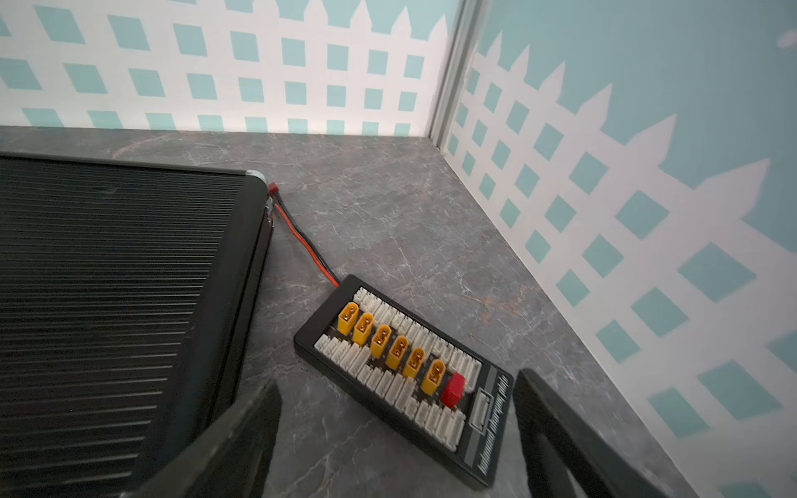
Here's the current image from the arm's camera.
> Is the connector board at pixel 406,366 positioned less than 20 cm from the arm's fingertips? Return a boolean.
true
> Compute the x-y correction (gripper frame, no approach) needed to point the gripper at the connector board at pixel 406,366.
right by 0.8 cm and down by 6.3 cm
